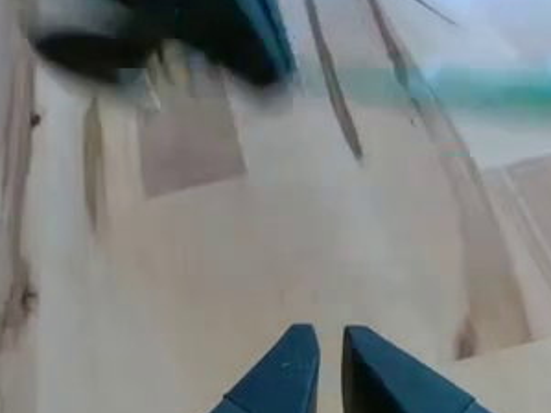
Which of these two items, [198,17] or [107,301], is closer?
[198,17]

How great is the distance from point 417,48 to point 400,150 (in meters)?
0.068

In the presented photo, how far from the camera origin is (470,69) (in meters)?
0.274

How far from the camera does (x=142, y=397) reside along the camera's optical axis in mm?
190

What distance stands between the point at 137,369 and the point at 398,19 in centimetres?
21.4

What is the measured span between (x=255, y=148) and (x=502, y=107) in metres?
0.105

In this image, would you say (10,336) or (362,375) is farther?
(10,336)

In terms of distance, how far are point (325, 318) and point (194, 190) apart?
0.082m

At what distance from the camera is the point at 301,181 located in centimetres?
24.3

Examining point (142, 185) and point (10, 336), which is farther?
point (142, 185)

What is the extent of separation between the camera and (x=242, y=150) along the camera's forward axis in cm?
26.0

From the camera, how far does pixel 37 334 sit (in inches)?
8.32

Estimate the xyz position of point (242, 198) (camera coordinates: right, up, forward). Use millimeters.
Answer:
(-13, 3, 242)

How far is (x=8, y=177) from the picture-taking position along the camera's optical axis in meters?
0.269

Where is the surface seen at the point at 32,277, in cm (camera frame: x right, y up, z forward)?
(-9.5, -2.8, 22.9)

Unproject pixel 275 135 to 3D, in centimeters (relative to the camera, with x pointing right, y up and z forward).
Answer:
(0.0, 3.0, 26.3)

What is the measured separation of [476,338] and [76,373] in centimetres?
13.4

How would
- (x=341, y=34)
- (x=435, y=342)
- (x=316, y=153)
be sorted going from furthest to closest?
(x=341, y=34)
(x=316, y=153)
(x=435, y=342)

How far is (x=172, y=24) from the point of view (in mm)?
166

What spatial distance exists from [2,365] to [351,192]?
14.3cm

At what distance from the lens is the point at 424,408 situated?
0.234ft

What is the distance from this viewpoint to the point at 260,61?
0.173 meters

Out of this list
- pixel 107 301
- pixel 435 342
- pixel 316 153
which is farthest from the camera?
pixel 316 153
